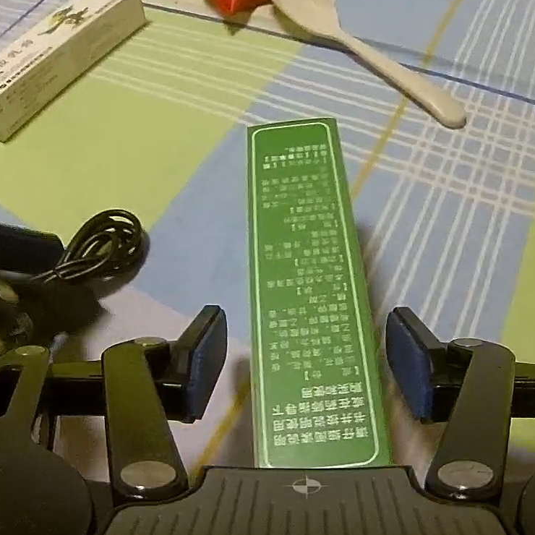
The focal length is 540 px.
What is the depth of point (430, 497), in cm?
5.5
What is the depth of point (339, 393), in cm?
10.4
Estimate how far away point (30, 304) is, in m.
0.173
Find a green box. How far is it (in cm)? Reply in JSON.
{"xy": [317, 415], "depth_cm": 10.1}
